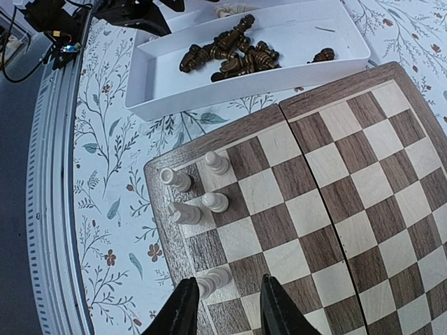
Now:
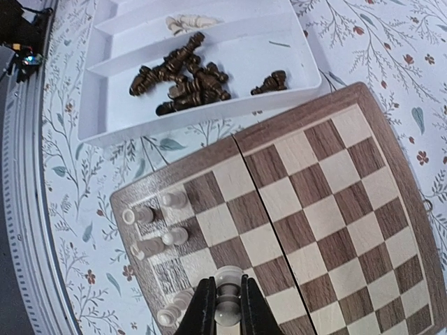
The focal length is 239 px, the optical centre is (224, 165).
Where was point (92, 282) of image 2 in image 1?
[111, 263]
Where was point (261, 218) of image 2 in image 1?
[308, 183]
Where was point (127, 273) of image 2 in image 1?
[153, 253]
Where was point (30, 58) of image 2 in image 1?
[68, 46]
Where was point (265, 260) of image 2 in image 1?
[312, 230]
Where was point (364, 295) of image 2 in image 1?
[414, 273]
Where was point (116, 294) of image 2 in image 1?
[137, 277]
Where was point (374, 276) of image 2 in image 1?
[423, 250]
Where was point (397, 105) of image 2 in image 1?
[429, 88]
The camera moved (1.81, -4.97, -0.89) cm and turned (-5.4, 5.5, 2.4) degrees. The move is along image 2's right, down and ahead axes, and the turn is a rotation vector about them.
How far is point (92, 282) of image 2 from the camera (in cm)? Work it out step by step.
Same point in image 1: (111, 263)
Lens distortion: too large to triangulate
Estimated depth ≈ 24.2 cm
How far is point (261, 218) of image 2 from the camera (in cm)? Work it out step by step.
Same point in image 1: (308, 183)
Lens distortion: small
Without the rotation = (308, 183) rotated by (5.4, -5.5, -2.4) degrees = (283, 157)
Disparity in y = 157 - 218 = -61 px
Pixels from centre = 157 - 165 = -8 px
Depth = (focal length · move down - pixels from centre · move ahead) / disparity = (239 · (-4.97) - (-8) · (-0.89)) / (-61) = (-1187.83 - 7.12) / (-61) = -1194.95 / (-61) = 19.6 cm
